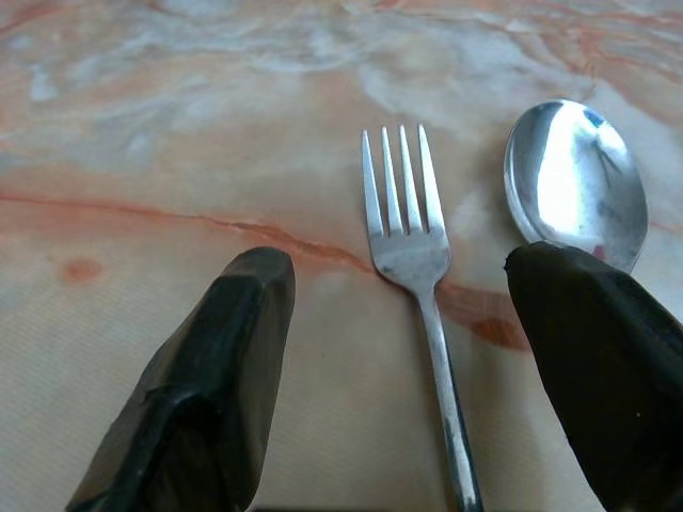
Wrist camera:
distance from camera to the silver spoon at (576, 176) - 0.12 meters.
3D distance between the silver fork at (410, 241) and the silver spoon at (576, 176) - 0.05 meters.
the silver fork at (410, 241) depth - 0.13 meters.
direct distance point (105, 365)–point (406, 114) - 0.13 meters.
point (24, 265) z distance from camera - 0.13 meters.
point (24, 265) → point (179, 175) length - 0.06 meters.
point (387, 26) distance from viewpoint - 0.20 meters.
